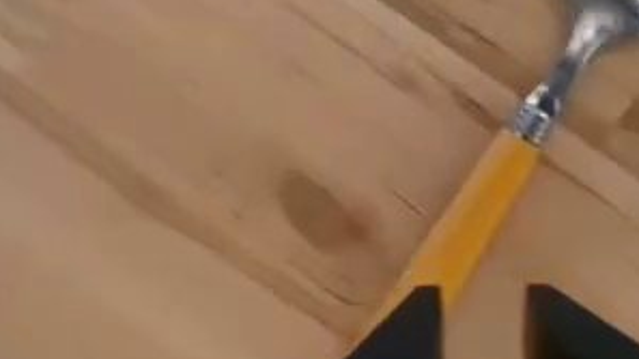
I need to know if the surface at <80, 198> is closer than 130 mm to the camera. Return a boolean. False
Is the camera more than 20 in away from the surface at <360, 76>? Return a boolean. False
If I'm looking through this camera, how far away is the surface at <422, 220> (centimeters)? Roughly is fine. 22 cm.
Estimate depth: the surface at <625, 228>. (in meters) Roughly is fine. The depth is 0.20 m.
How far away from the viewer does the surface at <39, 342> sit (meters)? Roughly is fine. Depth: 0.26 m.
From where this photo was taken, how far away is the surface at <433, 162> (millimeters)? Roughly 213 mm from the viewpoint.
